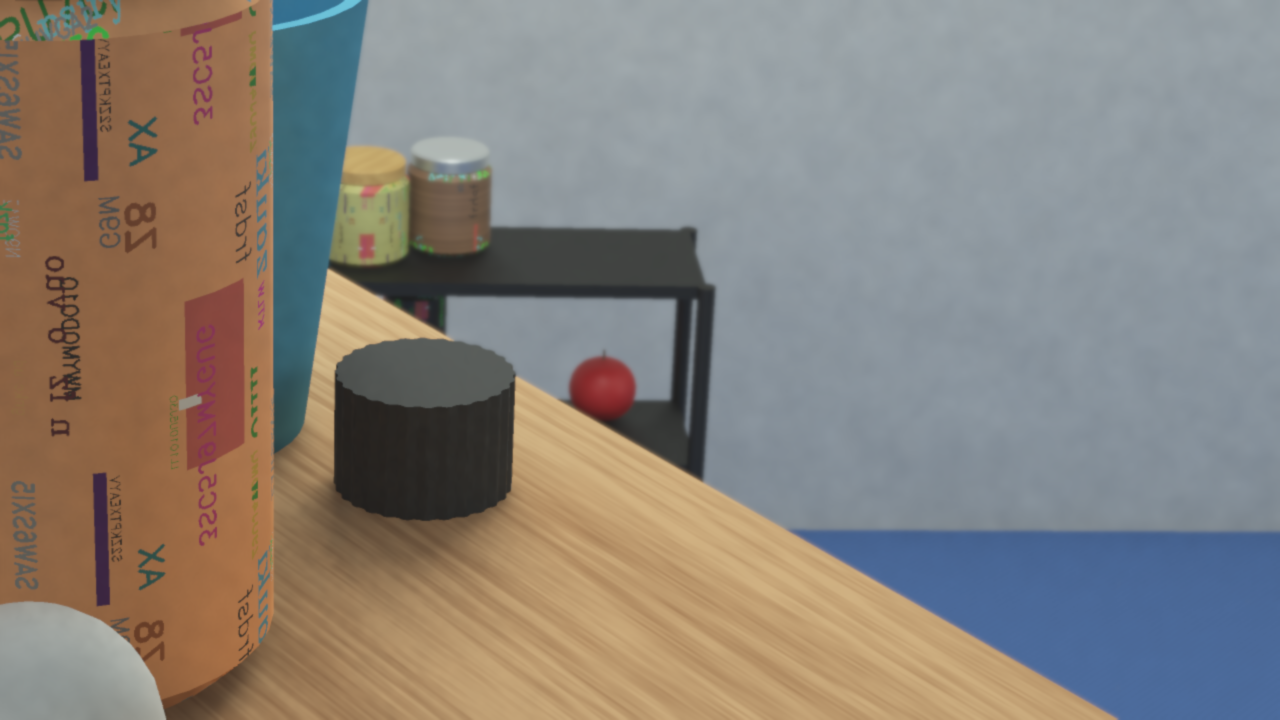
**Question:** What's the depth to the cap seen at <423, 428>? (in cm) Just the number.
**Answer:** 54.8

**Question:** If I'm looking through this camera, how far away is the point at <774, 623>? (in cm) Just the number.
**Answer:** 52.3

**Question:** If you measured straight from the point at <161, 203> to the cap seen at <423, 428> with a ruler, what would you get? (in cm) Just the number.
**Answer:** 12.0

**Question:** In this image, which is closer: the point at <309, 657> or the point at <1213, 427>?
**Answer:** point at <309, 657>

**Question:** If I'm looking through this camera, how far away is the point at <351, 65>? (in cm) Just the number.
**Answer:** 55.7

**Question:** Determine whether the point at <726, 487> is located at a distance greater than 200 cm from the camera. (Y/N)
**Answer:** Y.

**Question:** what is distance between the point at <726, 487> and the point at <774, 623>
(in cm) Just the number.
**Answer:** 325.1

